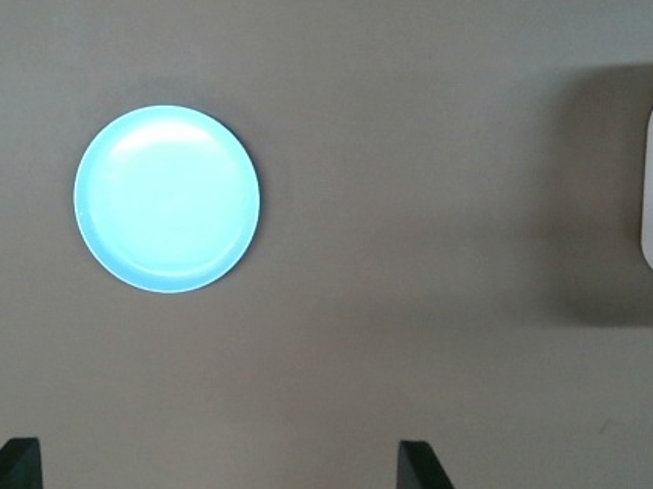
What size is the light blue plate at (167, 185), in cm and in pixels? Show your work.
Actual size ≈ 18.6 cm
Edges: (166, 106), (166, 292)
Size in pixels = 292 − 106 = 186 px
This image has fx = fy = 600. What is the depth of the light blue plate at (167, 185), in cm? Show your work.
Distance from the camera = focal length × actual size ÷ size in pixels = 600 × 18.6 ÷ 186 = 60.0 cm
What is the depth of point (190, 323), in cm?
63.2
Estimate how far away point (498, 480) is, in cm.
64.0
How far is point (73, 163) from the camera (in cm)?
61.4
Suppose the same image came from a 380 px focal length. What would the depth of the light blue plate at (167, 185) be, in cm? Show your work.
Distance from the camera = focal length × actual size ÷ size in pixels = 380 × 18.6 ÷ 186 = 38.0 cm
